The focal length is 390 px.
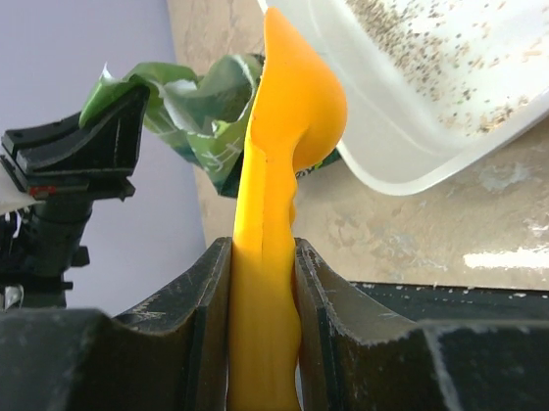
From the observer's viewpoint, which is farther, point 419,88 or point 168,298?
point 419,88

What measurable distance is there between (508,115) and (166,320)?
0.27 m

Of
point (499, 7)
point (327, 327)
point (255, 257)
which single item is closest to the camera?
point (327, 327)

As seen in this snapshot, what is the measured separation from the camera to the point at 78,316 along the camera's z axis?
3.6cm

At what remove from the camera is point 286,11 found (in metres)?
0.37

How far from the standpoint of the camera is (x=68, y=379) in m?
0.03

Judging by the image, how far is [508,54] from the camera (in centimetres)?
25.3

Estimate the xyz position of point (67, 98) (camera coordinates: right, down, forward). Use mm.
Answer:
(-468, -242, 852)

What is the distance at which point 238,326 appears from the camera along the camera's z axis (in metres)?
0.11

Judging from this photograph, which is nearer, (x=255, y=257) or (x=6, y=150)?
(x=255, y=257)

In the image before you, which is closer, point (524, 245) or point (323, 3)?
point (524, 245)

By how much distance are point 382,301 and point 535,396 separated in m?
0.38

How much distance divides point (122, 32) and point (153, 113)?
711 millimetres

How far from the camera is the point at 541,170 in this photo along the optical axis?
0.25 m

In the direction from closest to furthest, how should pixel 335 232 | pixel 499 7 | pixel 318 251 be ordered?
1. pixel 499 7
2. pixel 335 232
3. pixel 318 251

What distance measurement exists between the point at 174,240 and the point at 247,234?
0.81 meters

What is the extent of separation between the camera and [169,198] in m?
0.92

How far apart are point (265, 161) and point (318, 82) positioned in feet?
0.18

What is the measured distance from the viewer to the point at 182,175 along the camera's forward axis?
94.1cm

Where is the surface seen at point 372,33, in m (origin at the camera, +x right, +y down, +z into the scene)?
(0.090, -0.160, 0.355)

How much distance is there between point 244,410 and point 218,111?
0.844ft

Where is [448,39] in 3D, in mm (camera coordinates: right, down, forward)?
(131, -125, 289)

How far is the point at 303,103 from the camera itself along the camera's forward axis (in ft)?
0.58
